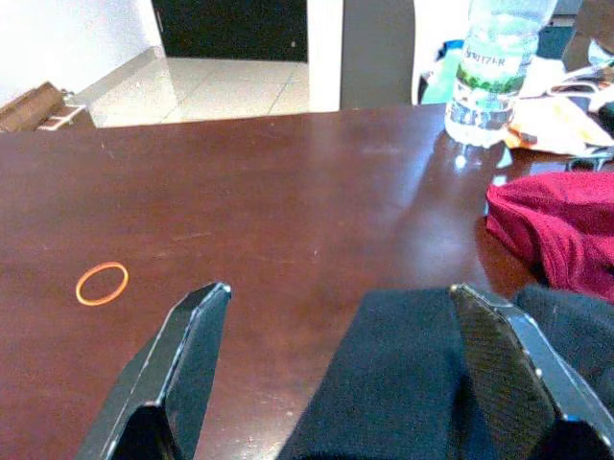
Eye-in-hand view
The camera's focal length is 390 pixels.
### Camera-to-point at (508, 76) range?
In camera coordinates, the point at (508, 76) has a depth of 397 millimetres.

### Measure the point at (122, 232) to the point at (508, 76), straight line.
Measured point to point, the point at (122, 232) and the point at (508, 76) are 415 millimetres apart.

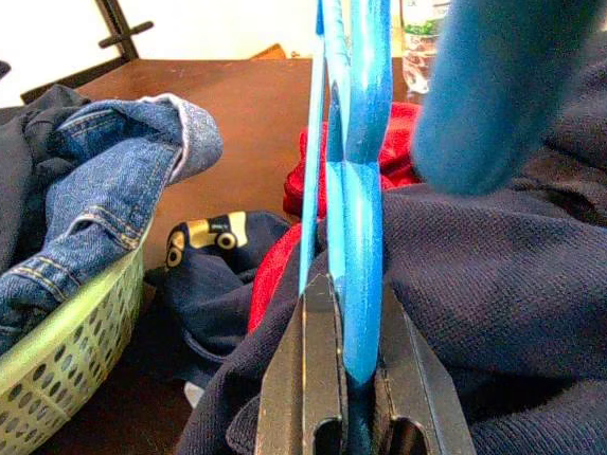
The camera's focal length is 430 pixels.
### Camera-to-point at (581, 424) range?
In camera coordinates, the point at (581, 424) has a depth of 88 millimetres.

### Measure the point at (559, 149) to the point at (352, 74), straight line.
Measured point to point, the point at (559, 149) and the point at (352, 74) are 136 millimetres apart.

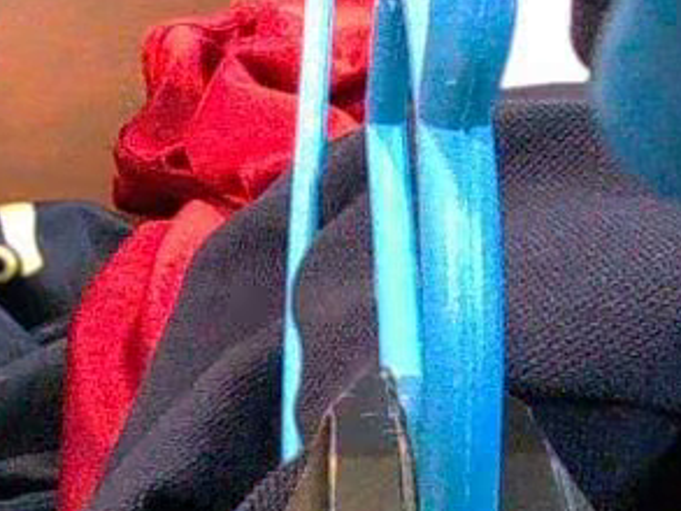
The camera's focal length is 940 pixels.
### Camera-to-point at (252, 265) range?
In camera coordinates, the point at (252, 265) has a depth of 159 millimetres.

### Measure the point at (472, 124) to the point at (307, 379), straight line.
Measured point to point, the point at (472, 124) and the point at (307, 379) are 55 millimetres apart.

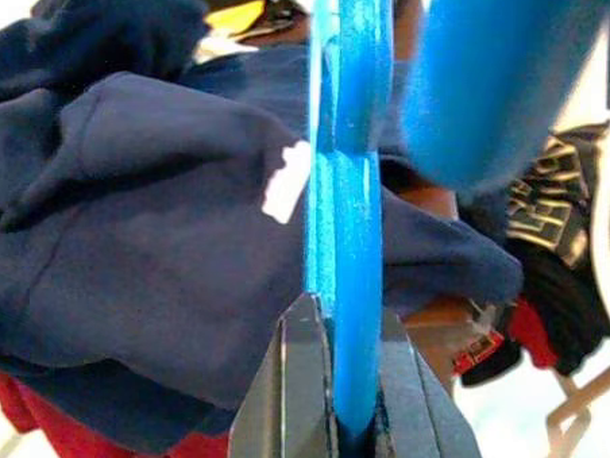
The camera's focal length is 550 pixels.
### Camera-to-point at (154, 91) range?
In camera coordinates, the point at (154, 91) has a depth of 302 millimetres.

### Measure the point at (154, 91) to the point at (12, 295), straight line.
Measured point to point, the point at (154, 91) and the point at (12, 295) are 131 millimetres apart.

